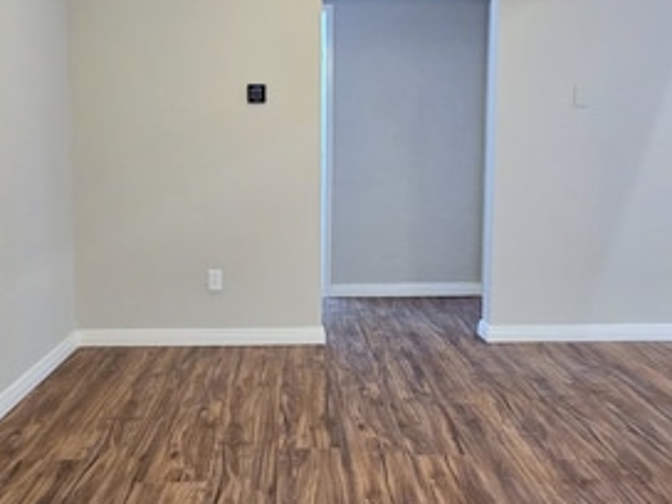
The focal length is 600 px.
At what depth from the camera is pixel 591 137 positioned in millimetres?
3628

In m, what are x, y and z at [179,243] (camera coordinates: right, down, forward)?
(-0.96, -0.07, 3.54)

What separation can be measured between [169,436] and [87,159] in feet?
5.75

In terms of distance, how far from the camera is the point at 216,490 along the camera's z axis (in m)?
2.13

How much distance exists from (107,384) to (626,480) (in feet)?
7.62

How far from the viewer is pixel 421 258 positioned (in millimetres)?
4797

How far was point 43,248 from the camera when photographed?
303cm

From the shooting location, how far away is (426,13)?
4444 mm

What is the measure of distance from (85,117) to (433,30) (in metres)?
2.63

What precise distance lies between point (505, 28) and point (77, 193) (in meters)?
2.71

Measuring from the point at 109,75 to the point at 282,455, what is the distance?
233 centimetres

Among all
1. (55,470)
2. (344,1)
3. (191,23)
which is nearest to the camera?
(55,470)

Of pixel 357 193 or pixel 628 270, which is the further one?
pixel 357 193

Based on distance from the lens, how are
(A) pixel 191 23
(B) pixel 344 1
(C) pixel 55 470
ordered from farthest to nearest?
(B) pixel 344 1, (A) pixel 191 23, (C) pixel 55 470

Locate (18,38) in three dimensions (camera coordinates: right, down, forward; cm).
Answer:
(-151, -102, 266)

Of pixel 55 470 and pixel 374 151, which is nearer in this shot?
pixel 55 470

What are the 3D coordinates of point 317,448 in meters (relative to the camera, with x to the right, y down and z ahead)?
(-0.09, 0.76, 2.44)

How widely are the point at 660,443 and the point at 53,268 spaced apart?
297cm

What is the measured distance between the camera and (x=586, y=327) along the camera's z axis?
3807mm

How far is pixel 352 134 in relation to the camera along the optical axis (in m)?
4.58

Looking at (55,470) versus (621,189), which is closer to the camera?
(55,470)

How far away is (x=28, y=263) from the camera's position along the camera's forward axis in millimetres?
2859

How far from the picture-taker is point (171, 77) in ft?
11.0
